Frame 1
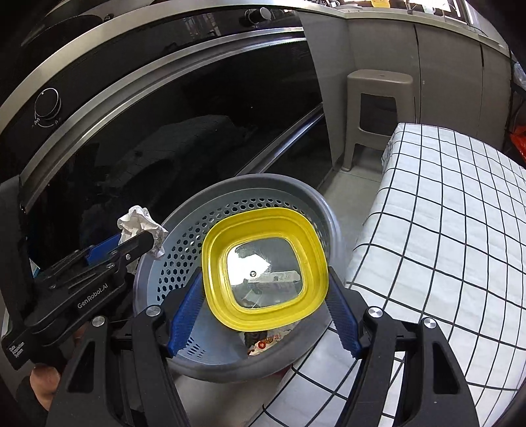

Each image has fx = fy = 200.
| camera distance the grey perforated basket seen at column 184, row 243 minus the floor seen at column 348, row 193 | -502 mm |
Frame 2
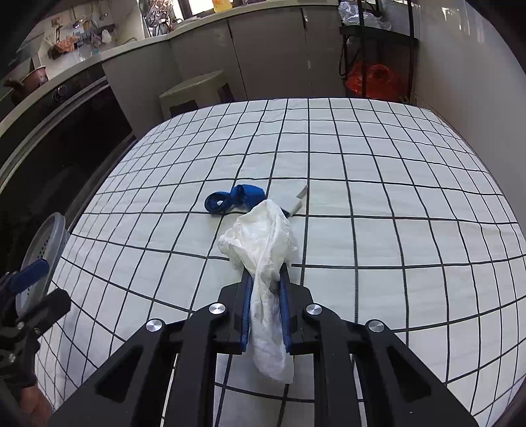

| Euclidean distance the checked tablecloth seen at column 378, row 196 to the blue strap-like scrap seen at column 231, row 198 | 135 mm |
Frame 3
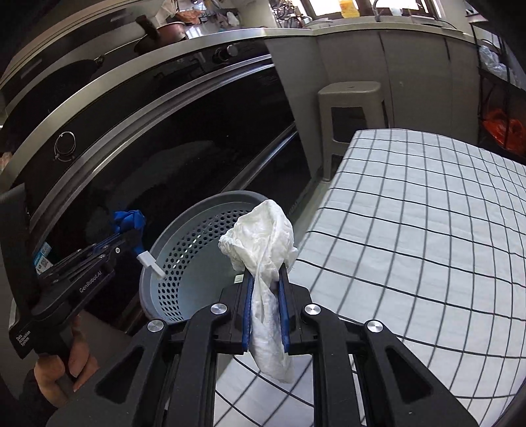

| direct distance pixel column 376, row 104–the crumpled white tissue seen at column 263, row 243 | 834 mm |
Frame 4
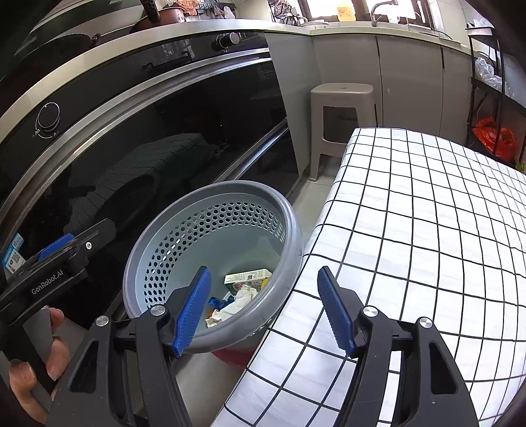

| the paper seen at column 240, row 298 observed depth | 363 mm |
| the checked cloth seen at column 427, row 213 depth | 207 mm |
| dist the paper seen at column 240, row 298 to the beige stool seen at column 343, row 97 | 811 mm |
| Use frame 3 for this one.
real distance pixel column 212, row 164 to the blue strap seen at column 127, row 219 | 353 mm |
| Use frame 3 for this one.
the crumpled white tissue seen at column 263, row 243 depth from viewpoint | 121 mm |
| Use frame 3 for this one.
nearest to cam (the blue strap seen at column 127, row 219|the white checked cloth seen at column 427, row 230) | The blue strap |
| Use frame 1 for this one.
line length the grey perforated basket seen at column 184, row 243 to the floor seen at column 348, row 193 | 726 mm |
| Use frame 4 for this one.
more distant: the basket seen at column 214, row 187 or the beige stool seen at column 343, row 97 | The beige stool |
